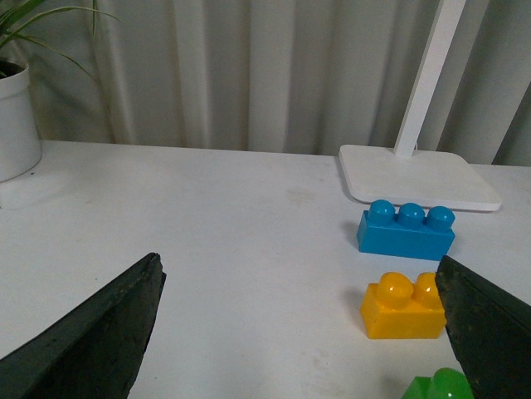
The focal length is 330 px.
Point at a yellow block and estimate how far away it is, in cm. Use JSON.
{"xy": [404, 308], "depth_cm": 27.3}
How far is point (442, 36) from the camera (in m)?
0.460
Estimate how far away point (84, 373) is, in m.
0.065
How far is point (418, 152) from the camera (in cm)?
59.8
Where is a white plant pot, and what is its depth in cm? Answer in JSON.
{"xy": [17, 120], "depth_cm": 47.3}
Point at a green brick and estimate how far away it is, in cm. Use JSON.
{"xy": [440, 386], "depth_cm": 20.7}
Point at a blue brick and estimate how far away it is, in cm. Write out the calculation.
Position in the image: (406, 232)
Opposite edges: (359, 224), (454, 235)
Span in the image = sqrt((454 - 359)^2 + (235 - 224)^2) = 96 px
Real span: about 10.2 cm
Distance = focal length * real span / span in the image = 330 * 10.2 / 96 = 35.1 cm
